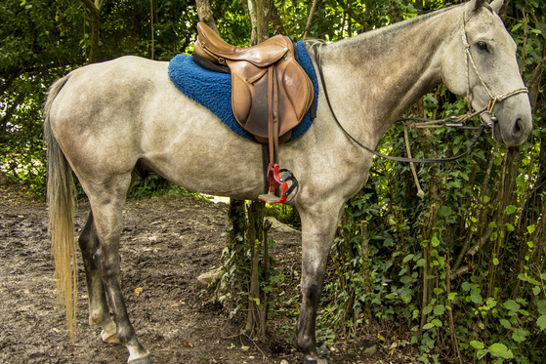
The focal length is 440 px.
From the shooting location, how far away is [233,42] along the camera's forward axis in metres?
7.38

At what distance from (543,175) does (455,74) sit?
143 cm

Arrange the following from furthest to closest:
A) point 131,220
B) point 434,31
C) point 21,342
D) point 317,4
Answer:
point 131,220 → point 317,4 → point 21,342 → point 434,31

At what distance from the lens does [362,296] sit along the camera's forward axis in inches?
130

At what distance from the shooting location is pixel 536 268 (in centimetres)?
305

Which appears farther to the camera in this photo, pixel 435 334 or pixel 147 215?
pixel 147 215

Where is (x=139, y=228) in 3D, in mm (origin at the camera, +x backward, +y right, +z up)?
(-5900, -1781, -624)

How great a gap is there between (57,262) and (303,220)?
161 centimetres

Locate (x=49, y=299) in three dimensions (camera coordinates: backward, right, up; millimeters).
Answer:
(-3643, -1834, -961)

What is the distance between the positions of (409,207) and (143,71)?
6.90ft

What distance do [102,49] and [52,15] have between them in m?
0.85

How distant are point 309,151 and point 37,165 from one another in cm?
660

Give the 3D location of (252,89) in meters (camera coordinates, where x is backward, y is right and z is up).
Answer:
(-2.51, -0.12, 0.53)

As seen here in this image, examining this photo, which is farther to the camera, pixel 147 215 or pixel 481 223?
pixel 147 215

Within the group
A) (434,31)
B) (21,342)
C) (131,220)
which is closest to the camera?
(434,31)

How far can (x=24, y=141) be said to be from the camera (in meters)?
7.62

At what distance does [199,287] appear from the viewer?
4.06 metres

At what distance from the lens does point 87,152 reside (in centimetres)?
265

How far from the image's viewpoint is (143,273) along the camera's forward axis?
175 inches

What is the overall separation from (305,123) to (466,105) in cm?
114

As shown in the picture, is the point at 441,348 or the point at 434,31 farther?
the point at 441,348

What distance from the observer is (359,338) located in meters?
3.30

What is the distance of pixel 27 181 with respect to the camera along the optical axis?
7547mm
